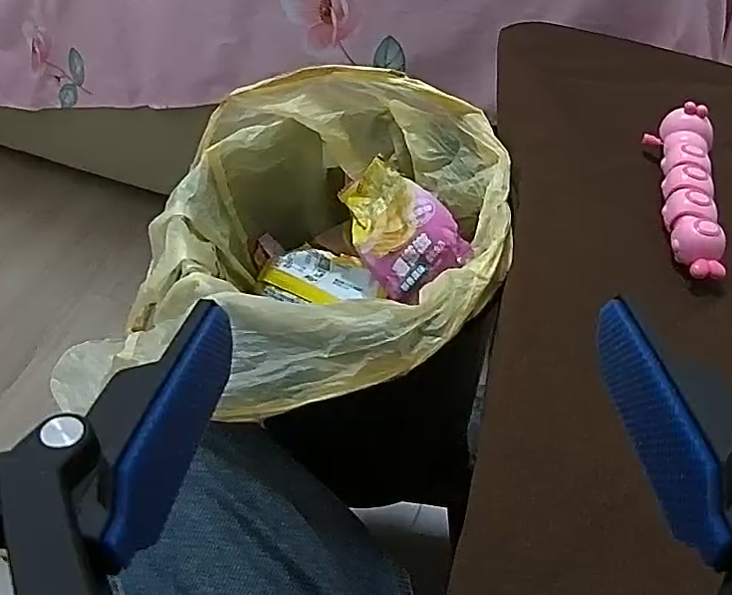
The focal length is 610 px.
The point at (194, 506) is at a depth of 28.1cm.
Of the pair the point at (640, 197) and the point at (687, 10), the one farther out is the point at (687, 10).
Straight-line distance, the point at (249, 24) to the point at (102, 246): 53.7cm.
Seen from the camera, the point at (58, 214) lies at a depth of 111.8cm.
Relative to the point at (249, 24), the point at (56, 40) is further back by 15.0cm.
